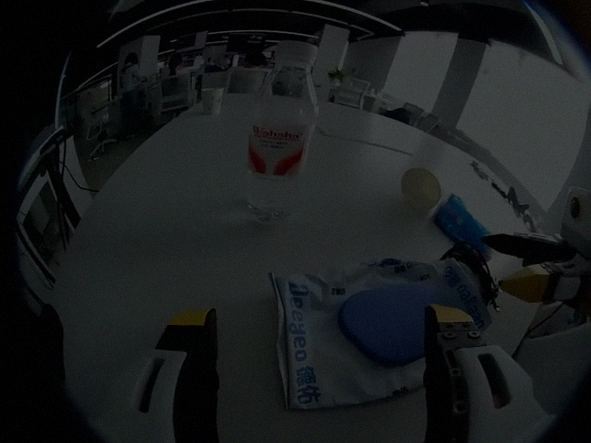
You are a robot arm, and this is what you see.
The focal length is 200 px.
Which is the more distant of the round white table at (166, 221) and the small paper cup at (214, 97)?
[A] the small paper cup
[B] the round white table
A
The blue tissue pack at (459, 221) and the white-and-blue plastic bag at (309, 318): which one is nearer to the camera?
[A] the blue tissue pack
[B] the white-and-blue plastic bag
B
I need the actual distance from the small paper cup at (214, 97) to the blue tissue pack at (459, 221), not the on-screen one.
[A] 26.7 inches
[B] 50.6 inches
A
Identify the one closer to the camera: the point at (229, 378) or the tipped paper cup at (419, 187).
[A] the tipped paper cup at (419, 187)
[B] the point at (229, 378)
B
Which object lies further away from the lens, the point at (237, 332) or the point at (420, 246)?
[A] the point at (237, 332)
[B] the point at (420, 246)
B
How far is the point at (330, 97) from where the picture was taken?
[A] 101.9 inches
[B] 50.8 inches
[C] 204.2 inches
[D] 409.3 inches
A
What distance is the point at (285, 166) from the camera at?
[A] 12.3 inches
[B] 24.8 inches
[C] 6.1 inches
C
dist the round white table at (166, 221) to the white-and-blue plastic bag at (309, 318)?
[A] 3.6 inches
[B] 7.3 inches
B
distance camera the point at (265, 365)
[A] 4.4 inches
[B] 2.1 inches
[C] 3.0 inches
A
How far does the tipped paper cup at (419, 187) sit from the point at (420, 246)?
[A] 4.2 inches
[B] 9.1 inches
A
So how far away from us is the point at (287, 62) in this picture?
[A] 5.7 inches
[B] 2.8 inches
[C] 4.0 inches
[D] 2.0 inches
C
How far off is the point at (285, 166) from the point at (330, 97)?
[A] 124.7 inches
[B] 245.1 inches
A
